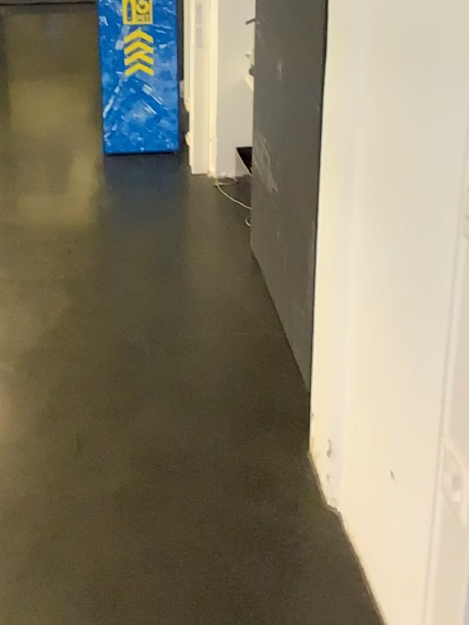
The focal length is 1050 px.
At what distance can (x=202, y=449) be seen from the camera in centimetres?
273

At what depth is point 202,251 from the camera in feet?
12.5

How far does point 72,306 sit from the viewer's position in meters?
3.42

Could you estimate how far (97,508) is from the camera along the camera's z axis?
8.23 ft

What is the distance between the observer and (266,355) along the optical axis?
10.4 feet

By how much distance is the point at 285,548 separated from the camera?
2.39 m

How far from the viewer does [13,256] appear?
12.3 ft

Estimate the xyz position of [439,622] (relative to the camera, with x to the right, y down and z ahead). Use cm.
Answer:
(28, 42, 152)

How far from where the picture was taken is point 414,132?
175 centimetres

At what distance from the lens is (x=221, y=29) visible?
4.35 m

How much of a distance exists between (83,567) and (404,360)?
888 mm

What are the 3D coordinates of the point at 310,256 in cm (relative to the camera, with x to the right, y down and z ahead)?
(19, -14, 272)

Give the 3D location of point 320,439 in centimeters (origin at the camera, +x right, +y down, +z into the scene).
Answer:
(20, 30, 259)
